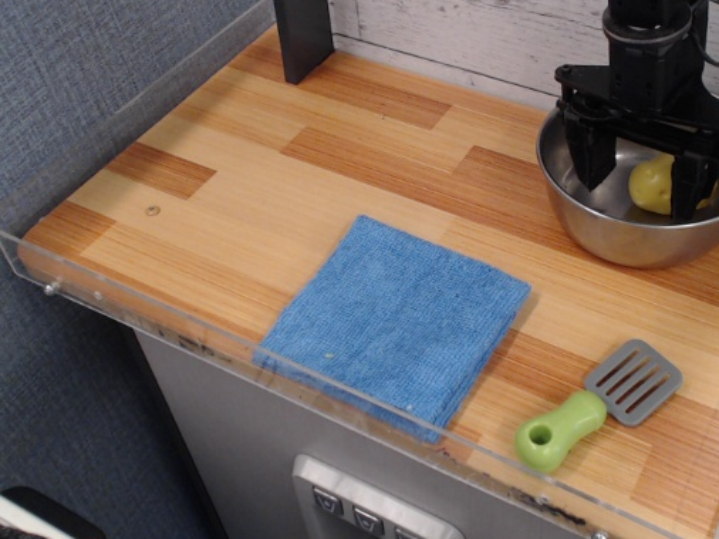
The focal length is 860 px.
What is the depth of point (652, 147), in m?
0.440
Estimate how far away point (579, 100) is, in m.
0.451
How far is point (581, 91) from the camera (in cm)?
44.2
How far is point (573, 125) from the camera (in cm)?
45.3
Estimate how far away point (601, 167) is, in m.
0.482
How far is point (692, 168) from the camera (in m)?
0.418
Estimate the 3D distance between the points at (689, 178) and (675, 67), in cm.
5.5
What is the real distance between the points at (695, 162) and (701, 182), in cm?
1.3
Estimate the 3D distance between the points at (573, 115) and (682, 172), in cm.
6.4
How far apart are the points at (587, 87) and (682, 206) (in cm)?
7.8
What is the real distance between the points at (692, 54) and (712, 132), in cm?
3.9
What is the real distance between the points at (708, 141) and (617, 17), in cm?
7.5
